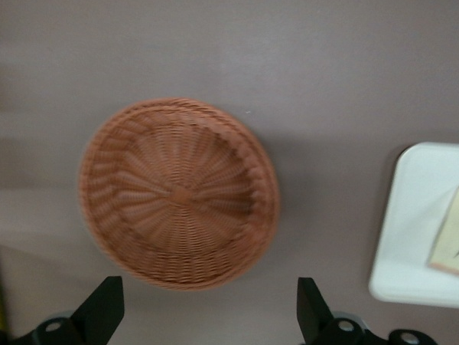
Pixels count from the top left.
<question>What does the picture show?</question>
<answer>A round, empty wicker basket sits on a grey surface between two black gripper fingers, with a white object with rounded corners partly visible at the right.</answer>
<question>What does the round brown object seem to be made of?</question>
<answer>It seems to be made of woven wicker.</answer>
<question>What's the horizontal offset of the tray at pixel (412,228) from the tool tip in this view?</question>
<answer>right by 29.8 centimeters</answer>
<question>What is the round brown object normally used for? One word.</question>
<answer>Storage</answer>
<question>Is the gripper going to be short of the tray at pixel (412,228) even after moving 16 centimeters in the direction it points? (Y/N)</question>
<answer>Y</answer>
